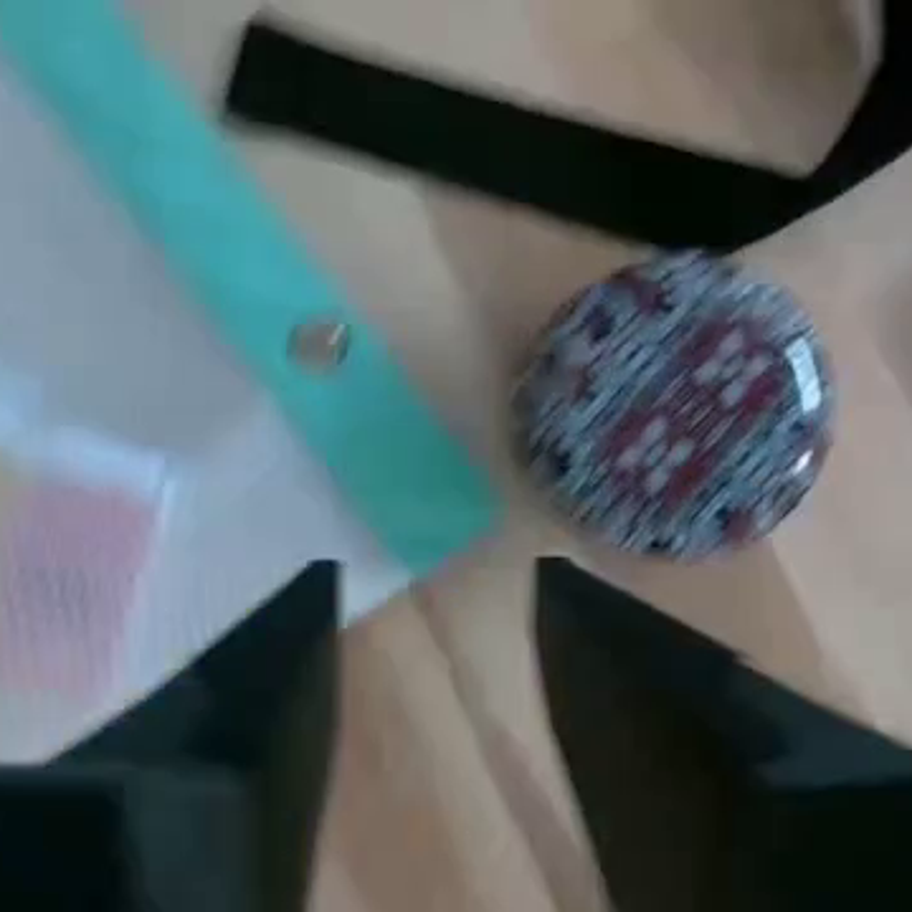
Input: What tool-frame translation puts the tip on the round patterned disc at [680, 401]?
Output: The round patterned disc at [680, 401] is 2.1 inches to the right, 0.3 inches up and 2.5 inches forward.
